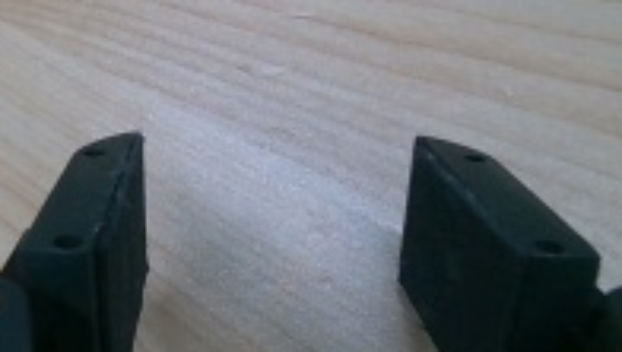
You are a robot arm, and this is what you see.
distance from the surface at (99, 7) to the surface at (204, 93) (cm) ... 3.4
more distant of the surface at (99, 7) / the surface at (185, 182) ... surface at (99, 7)
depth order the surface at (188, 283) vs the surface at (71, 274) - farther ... surface at (188, 283)
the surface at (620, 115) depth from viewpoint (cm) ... 12.7
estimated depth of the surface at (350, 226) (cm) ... 11.8
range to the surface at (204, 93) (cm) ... 13.2
